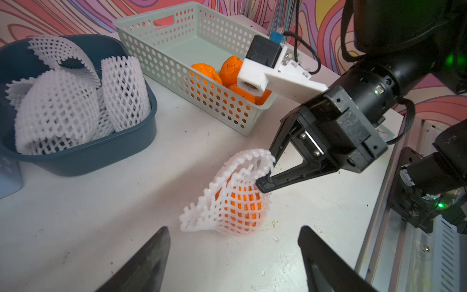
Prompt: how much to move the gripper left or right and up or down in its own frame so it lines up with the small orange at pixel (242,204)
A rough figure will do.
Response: Right 1 cm, then down 4 cm.

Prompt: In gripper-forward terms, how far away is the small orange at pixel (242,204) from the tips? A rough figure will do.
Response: Around 6 cm.

